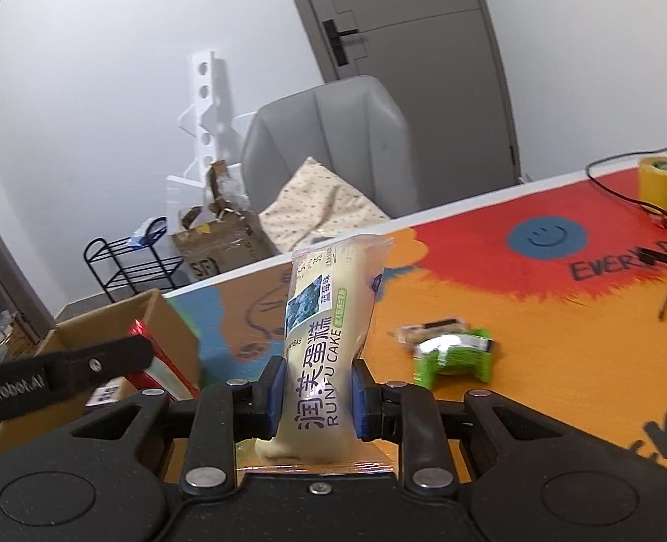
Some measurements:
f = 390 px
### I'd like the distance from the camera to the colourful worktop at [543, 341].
Approx. 0.28 meters.

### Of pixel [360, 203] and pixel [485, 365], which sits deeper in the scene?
Pixel [360, 203].

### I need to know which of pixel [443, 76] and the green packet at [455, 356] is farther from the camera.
Pixel [443, 76].

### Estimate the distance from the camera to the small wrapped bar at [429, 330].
Approx. 0.31 meters.

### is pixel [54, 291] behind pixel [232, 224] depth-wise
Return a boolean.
True

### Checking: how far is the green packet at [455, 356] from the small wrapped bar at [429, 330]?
Approx. 0.04 meters.

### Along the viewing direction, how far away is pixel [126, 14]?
Approx. 1.47 meters.

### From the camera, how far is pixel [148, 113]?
Approx. 1.77 meters.

